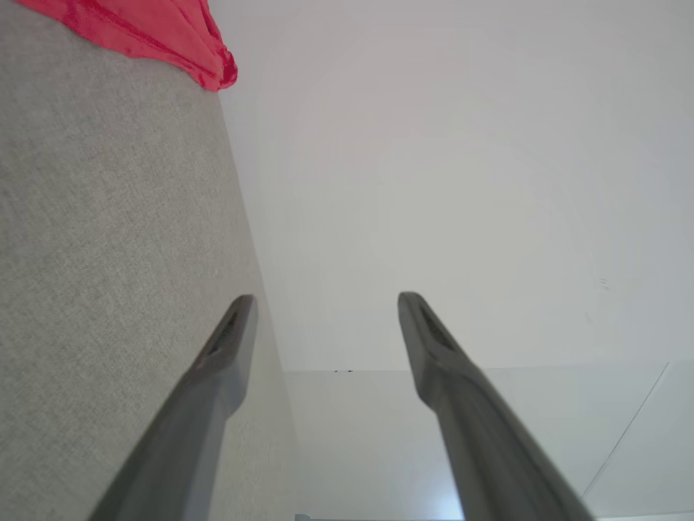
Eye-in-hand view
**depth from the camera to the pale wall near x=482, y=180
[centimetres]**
approx. 58.3 cm

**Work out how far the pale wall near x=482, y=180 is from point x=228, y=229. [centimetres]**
approx. 42.3 cm

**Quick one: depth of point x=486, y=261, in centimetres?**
approx. 66.6 cm

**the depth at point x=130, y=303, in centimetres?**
approx. 19.3 cm

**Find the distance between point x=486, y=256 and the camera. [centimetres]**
approx. 66.1 cm

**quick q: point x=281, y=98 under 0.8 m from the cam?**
yes

